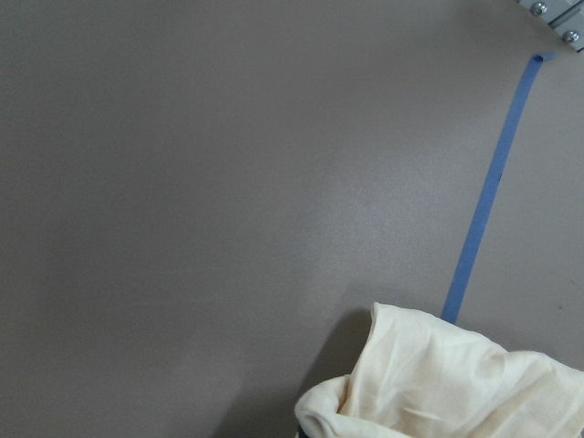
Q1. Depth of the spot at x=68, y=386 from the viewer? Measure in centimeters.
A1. 16.1

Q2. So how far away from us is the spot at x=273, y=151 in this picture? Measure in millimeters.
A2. 212

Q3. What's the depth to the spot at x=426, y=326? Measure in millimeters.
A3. 201

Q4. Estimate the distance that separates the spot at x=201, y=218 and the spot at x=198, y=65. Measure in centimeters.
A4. 7.7

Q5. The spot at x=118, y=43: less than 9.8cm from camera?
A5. No

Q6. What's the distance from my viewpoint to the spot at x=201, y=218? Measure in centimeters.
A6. 19.2

